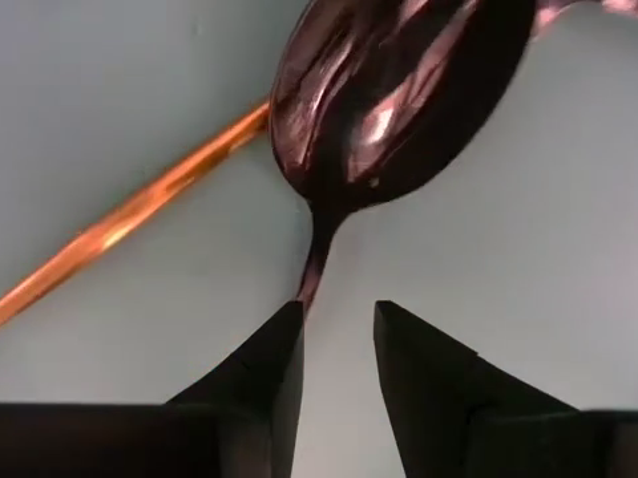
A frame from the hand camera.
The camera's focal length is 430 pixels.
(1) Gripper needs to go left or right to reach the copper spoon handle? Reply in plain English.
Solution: With the gripper as reference, the copper spoon handle sits to the left.
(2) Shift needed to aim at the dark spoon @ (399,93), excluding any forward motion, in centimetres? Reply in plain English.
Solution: The end effector points straight at the dark spoon after shifting 1.0 cm right and 5.4 cm up.
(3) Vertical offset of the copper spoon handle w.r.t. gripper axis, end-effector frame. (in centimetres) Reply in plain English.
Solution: In the wrist view, the vertical jog that puts the tool tip in line with the copper spoon handle is 1.6 cm up.
